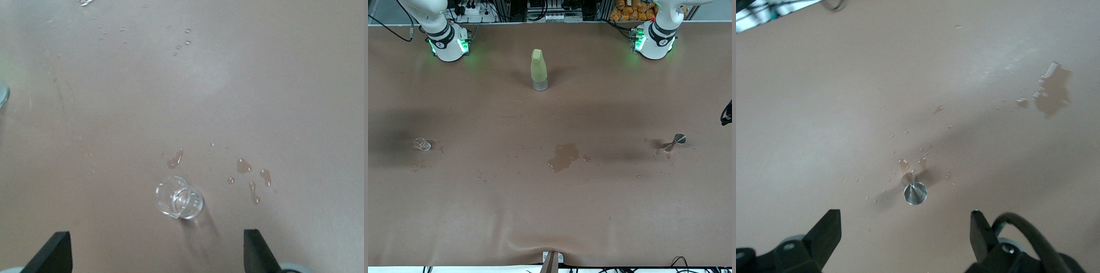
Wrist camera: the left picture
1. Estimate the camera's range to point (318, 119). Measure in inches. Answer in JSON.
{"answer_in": 15.7}
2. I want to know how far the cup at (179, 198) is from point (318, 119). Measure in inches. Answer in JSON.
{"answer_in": 8.8}
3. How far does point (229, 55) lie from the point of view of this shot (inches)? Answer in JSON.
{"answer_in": 19.5}
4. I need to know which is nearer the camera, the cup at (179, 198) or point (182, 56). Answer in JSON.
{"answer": "cup at (179, 198)"}
